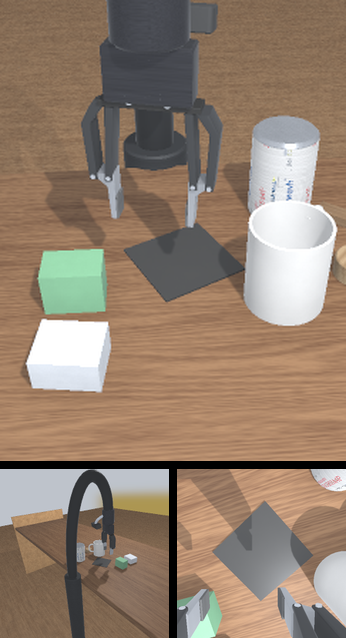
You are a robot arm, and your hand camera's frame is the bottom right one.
<question>Give me the range from the camera to the tile seen at (x=262, y=551). I need it in centimetres. A rough figure will do.</question>
<answer>24 cm</answer>
<question>Between the surface at (x=277, y=492) and the tile seen at (x=262, y=551), what's the distance, in centimetres? A rough figure will do.</question>
<answer>8 cm</answer>
<question>Please determine whether the surface at (x=308, y=620) is closer to the camera than the surface at (x=207, y=473). True or false?</question>
<answer>true</answer>
<question>I want to know how far the surface at (x=236, y=623) is from the camera. I need it in centimetres. A rough figure will do.</question>
<answer>26 cm</answer>
<question>What's the range from the camera to the surface at (x=257, y=508), in centimetres? A rough figure will do.</question>
<answer>23 cm</answer>
<question>Would the surface at (x=246, y=487) be more than 48 cm from the camera in this shot? True or false?</question>
<answer>false</answer>
<question>Can you tell how far the surface at (x=277, y=492) is from the camera, in centimetres? A rough figure will do.</question>
<answer>23 cm</answer>
<question>Work out how far the surface at (x=202, y=578) is from the camera's viewpoint. I need it in centimetres. A rough figure will do.</question>
<answer>24 cm</answer>
